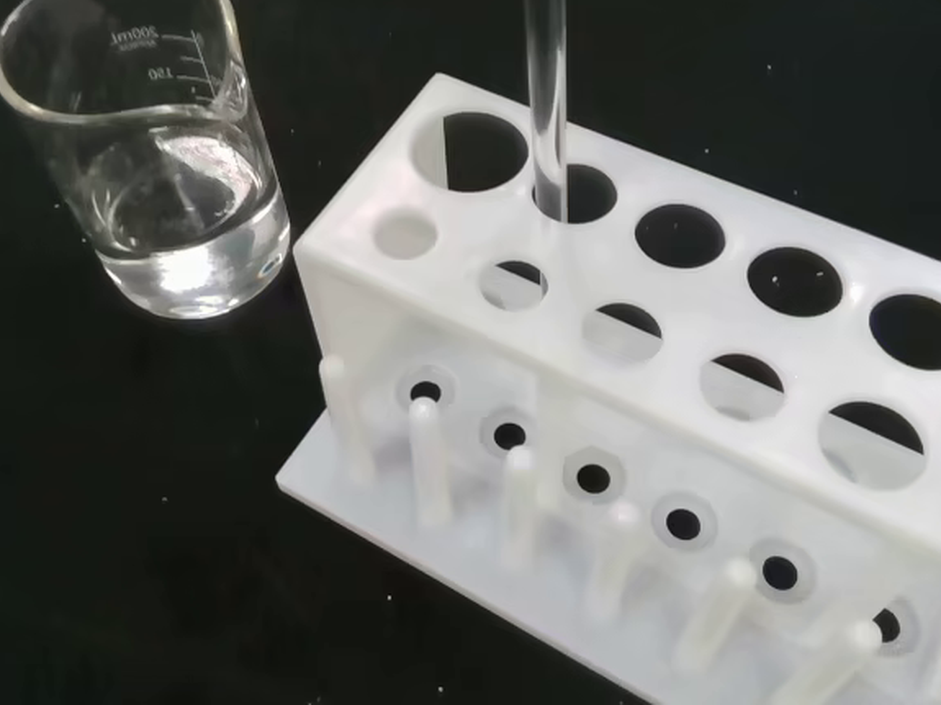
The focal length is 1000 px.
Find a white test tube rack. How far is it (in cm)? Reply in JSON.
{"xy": [679, 411], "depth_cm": 21.5}
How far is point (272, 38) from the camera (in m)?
0.42
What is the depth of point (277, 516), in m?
0.30
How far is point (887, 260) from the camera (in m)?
0.23
